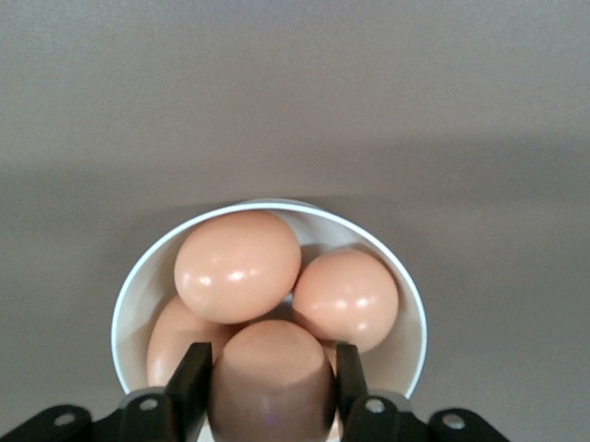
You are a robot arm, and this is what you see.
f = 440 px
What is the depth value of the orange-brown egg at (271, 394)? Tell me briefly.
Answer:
Measured from the camera, the orange-brown egg at (271, 394) is 13.2 cm away.
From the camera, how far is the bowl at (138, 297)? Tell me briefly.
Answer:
Relative to the camera, the bowl at (138, 297) sits at a depth of 17.2 cm.
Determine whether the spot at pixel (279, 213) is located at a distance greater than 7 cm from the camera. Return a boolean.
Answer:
true
